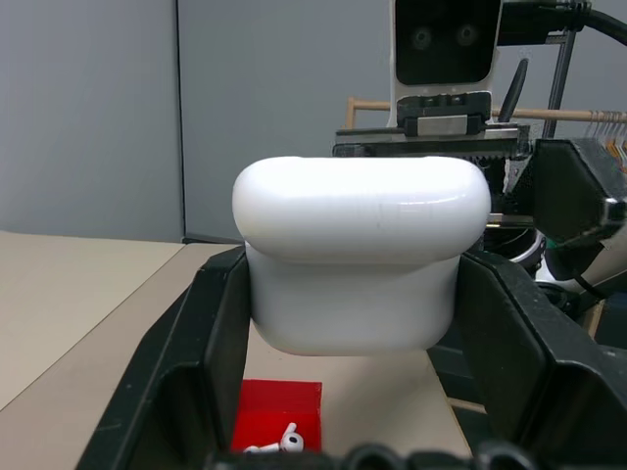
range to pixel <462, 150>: 5.6 inches
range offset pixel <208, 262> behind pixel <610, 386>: 1.3 inches
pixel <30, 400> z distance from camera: 13.1 inches
